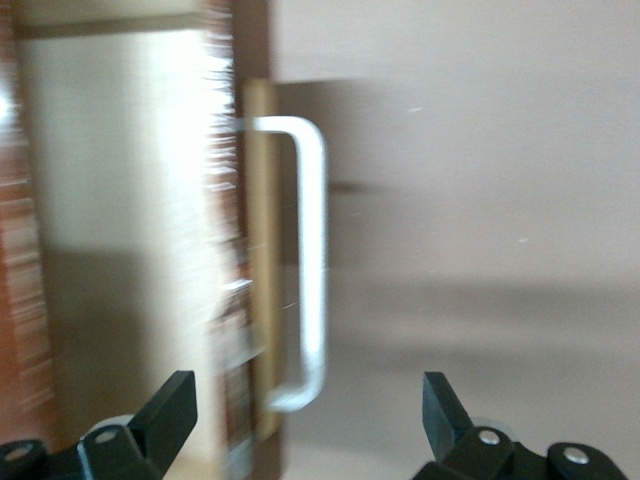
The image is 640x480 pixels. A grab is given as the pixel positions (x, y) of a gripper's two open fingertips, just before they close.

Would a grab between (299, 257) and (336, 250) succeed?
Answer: Yes

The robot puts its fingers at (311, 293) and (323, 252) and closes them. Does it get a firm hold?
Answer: No

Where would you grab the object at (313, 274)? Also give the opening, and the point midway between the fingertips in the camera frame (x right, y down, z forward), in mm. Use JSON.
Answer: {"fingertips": [[300, 260], [333, 259]], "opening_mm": 32, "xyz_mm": [-6, 14, 363]}

